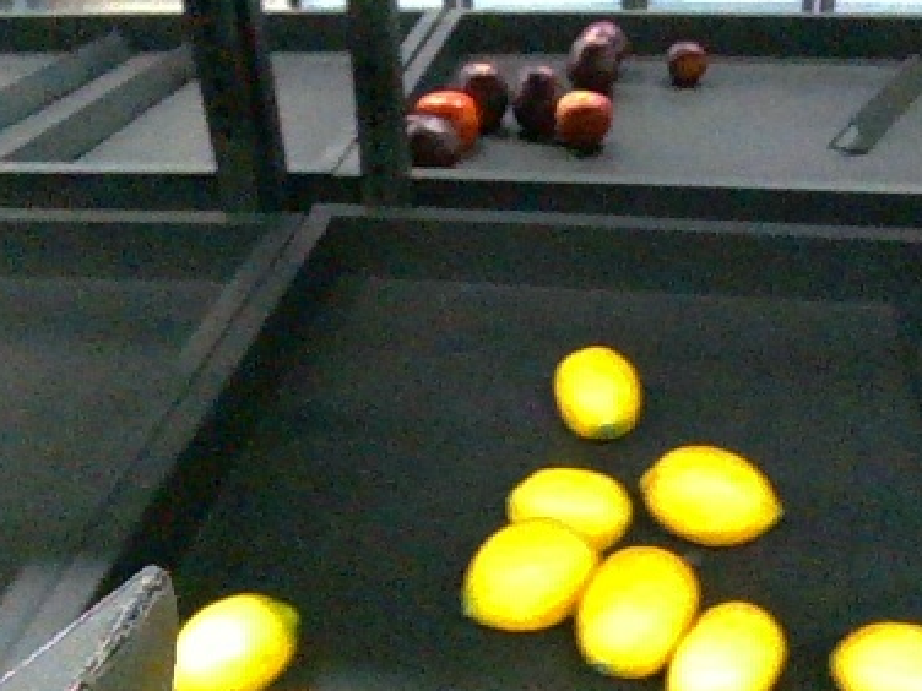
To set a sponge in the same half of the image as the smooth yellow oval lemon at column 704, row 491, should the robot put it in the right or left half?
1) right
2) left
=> 1) right
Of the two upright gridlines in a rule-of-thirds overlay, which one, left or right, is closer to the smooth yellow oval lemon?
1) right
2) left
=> 1) right
